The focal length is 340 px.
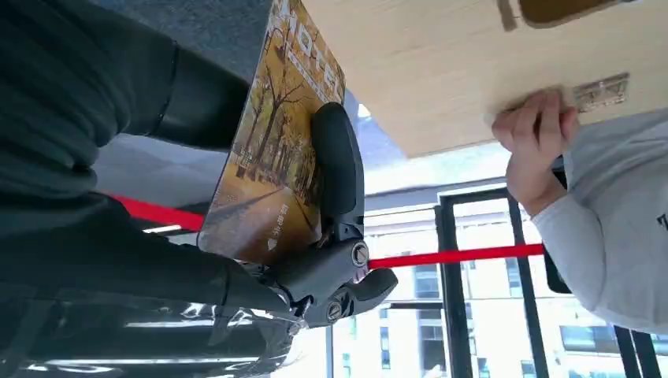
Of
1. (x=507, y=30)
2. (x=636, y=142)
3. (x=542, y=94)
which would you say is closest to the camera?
(x=507, y=30)

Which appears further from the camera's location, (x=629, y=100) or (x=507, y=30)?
(x=629, y=100)

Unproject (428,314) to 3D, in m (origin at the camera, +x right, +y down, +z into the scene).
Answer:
(0.946, 1.244, 3.434)

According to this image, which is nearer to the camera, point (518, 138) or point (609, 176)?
point (518, 138)

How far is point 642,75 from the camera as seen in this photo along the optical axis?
40.1 cm

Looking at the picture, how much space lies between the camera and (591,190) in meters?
0.745

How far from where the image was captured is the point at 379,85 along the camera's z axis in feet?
1.328

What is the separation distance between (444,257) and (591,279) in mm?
761

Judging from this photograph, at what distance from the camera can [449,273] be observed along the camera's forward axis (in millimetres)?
3407

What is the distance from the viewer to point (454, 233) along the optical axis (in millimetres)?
3571

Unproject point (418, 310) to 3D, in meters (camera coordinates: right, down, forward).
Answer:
(0.860, 1.218, 3.475)

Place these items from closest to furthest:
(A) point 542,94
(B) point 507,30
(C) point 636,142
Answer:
1. (B) point 507,30
2. (A) point 542,94
3. (C) point 636,142

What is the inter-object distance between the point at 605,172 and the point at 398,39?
0.664m

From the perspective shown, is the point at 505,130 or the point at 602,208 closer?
the point at 505,130

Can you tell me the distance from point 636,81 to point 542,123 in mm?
113

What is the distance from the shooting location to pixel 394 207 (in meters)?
3.526

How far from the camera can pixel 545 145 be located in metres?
0.451

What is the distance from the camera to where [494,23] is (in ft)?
1.014

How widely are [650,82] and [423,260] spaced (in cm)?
114.2

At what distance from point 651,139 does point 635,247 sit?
21.5 cm

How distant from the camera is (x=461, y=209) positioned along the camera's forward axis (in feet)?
12.043

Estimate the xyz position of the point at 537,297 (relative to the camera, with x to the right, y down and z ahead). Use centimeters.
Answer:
(186.4, 97.0, 310.2)

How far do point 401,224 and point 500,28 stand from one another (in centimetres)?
360.5
